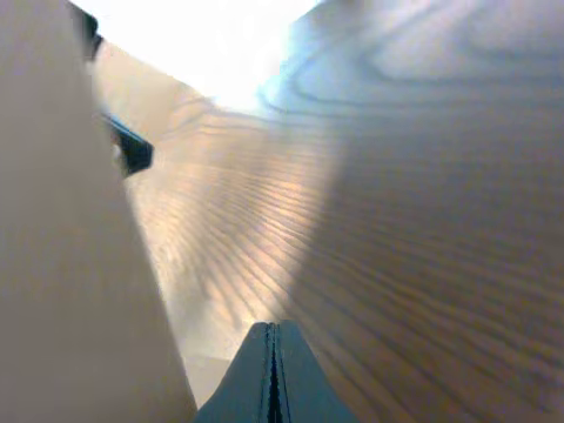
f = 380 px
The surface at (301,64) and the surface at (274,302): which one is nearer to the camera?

The surface at (274,302).

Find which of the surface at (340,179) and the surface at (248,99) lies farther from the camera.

The surface at (248,99).

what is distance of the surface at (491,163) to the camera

18.7 cm.

